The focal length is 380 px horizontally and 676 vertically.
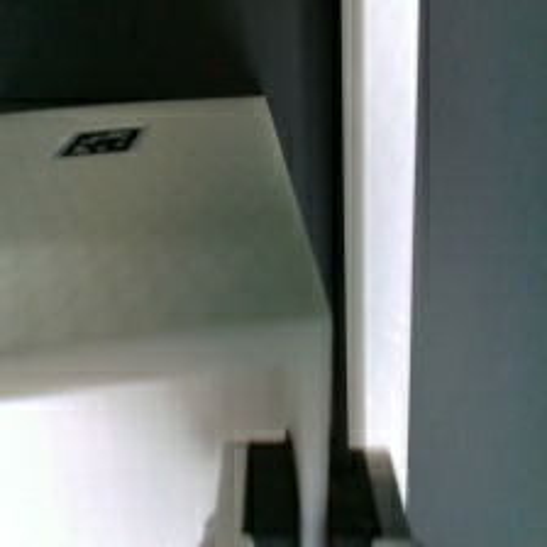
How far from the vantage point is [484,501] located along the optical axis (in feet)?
0.769

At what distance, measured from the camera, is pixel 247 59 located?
0.543 ft

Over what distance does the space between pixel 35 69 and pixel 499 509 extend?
0.279 meters

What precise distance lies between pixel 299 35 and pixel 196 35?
4.3cm

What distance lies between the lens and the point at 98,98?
16.2 centimetres

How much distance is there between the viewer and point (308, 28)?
0.166 meters

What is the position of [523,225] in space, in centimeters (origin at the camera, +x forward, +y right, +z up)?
(19.8, 12.6, 1.2)

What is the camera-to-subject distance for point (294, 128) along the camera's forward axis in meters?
0.174

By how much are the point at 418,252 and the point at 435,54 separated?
53mm

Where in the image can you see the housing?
[147,257]

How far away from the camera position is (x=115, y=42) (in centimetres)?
15.8

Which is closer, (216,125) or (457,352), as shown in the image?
(216,125)

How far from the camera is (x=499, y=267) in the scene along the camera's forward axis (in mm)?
201

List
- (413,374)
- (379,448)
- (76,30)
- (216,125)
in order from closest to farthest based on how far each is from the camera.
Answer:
(216,125) < (76,30) < (379,448) < (413,374)

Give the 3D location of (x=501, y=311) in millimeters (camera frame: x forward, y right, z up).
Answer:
(207, 120, -13)

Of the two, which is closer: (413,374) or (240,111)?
(240,111)

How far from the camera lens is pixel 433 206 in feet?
0.622
